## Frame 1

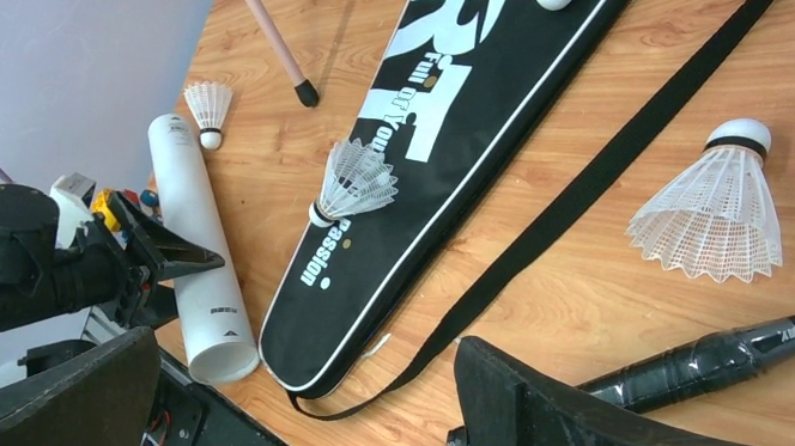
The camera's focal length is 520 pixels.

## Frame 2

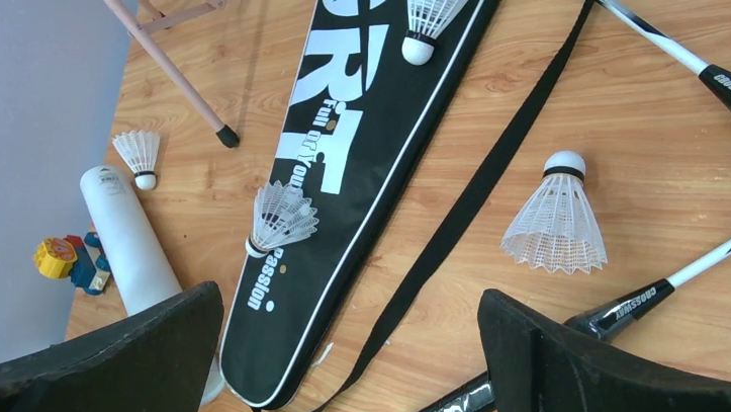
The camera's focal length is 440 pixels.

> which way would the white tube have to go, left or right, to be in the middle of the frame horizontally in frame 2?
right
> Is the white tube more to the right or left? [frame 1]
left
